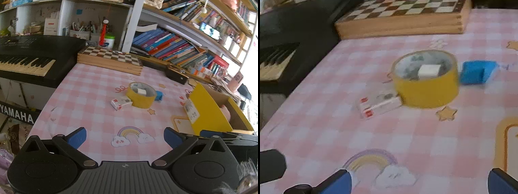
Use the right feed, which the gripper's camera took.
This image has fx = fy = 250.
width of the yellow tape roll at (x=426, y=82)?
Approximately 0.085 m.

depth from camera for the blue packet at (x=477, y=72)
Approximately 0.336 m.

Kindly provide the distance between the blue packet at (x=477, y=72) and the yellow tape roll at (x=426, y=82).
Approximately 0.078 m.

